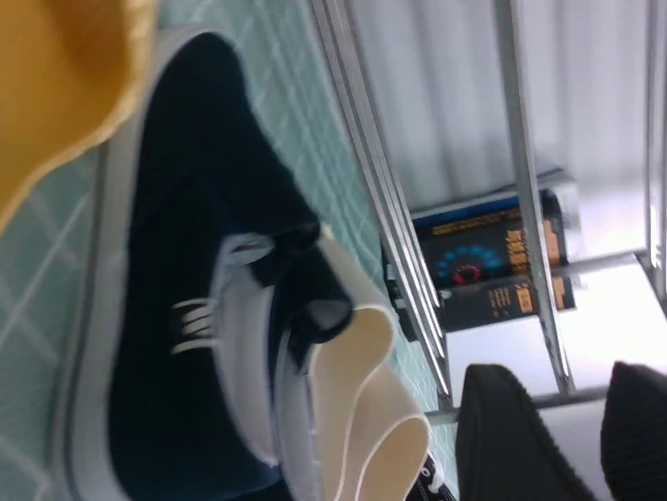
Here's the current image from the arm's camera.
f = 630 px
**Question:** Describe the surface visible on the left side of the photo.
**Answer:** It is a pale green surface with a pattern of lighter lines, like tiles.

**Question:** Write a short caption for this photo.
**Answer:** Footwear beside a metal rack, seen past a gripper

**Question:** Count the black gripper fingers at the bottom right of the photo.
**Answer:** There are two black gripper fingers.

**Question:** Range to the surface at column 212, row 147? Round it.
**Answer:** roughly 0.31 meters

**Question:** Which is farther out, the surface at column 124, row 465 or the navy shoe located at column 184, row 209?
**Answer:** the navy shoe located at column 184, row 209

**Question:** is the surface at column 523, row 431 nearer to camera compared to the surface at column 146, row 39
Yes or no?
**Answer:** yes

